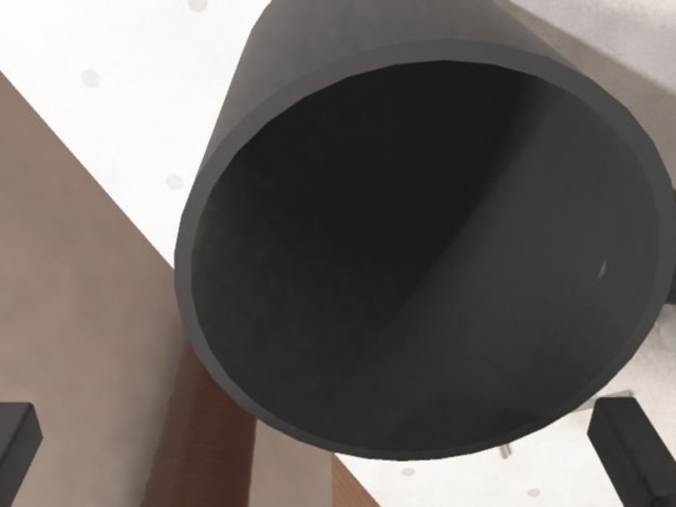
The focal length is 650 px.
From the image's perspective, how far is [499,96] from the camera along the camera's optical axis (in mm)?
207

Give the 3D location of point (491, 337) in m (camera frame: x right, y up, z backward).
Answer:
(0.037, -0.020, -0.160)

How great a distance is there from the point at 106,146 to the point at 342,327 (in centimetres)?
10.6

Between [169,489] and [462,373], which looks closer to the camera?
[462,373]

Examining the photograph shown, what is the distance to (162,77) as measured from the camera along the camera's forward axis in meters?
0.204

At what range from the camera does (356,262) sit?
20.3 centimetres

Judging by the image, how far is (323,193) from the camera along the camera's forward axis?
0.730 ft

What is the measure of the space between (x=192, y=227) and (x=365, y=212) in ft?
0.401

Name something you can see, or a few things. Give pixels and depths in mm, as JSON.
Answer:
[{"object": "mug", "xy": [426, 230], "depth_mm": 213}]

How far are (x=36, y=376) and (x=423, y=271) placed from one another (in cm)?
41.0

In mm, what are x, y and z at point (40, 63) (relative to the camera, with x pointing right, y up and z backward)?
(-93, 60, -200)

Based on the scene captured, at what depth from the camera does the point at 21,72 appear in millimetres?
201

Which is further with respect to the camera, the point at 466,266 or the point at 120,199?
the point at 120,199

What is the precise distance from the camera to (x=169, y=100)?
208 mm

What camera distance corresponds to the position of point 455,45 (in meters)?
0.096

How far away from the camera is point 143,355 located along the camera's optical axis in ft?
2.097

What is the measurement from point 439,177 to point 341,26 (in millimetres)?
114
